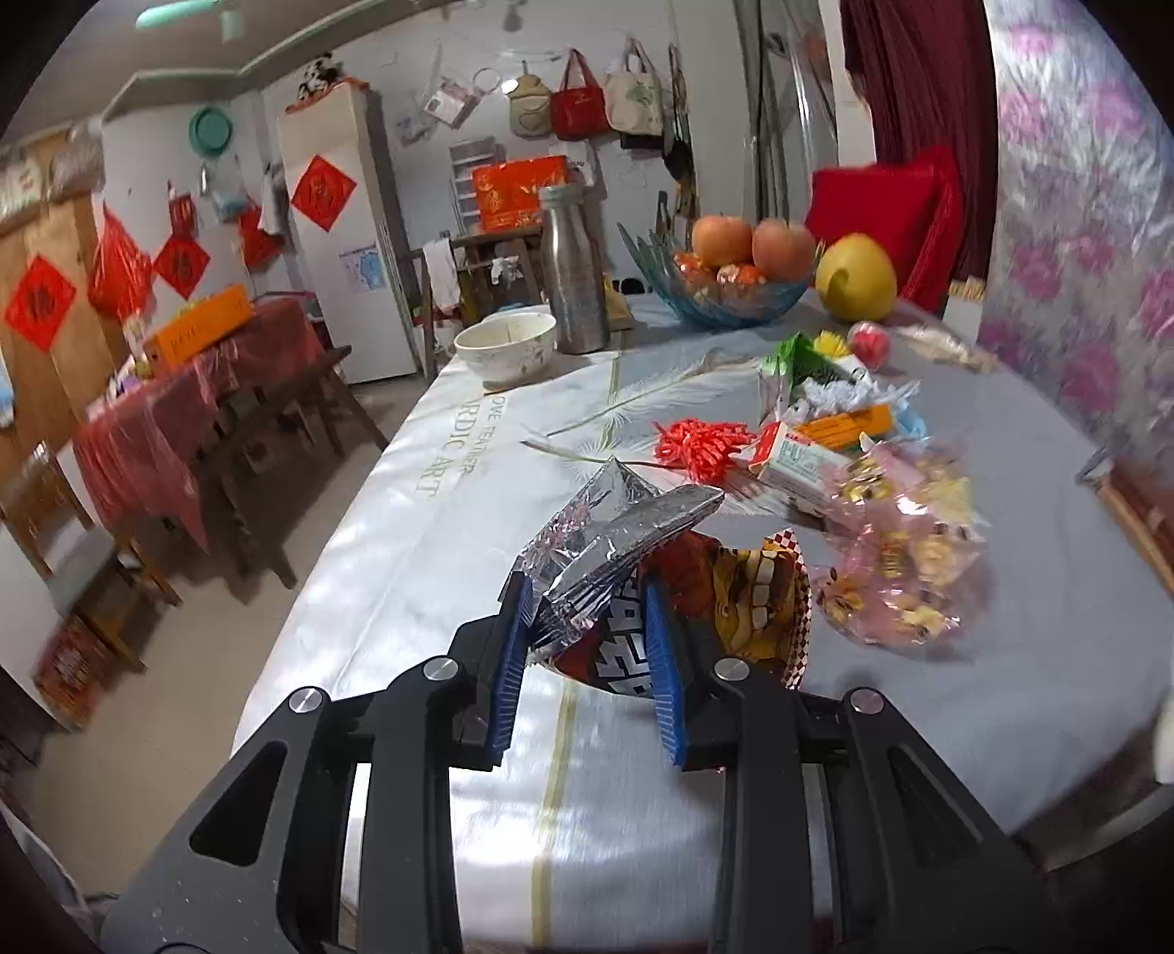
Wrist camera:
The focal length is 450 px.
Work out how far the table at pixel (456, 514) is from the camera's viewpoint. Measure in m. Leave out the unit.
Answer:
0.323
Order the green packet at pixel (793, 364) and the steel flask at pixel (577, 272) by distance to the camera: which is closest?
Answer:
green packet
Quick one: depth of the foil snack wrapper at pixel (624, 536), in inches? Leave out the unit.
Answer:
4.5
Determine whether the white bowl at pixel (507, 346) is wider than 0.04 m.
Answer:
Yes
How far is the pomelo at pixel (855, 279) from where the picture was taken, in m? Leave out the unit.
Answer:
0.499
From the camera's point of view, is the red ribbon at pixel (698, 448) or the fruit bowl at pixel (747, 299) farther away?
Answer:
fruit bowl
